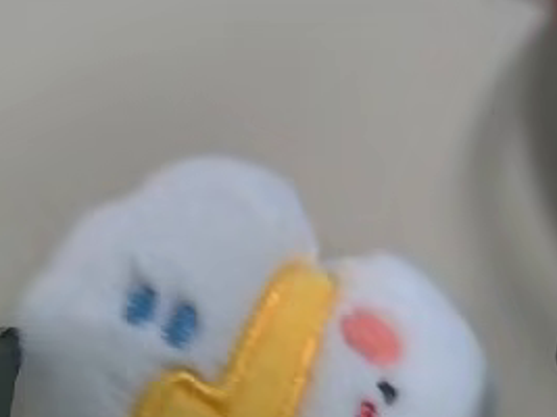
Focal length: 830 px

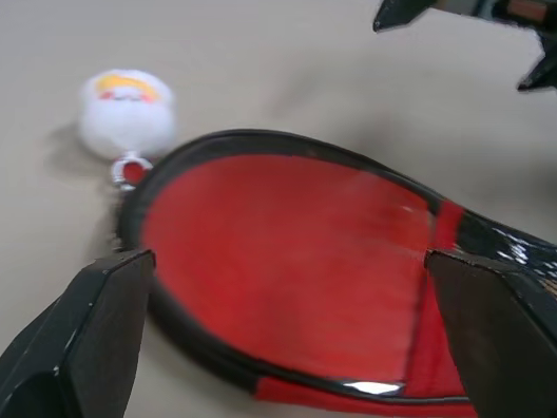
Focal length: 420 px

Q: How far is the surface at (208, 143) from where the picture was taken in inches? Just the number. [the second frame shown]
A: 10.2
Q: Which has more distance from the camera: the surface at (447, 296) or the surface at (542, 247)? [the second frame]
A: surface at (542, 247)
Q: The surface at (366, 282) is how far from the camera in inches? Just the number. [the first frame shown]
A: 4.4
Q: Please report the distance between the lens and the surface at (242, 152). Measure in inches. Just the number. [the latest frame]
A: 10.3
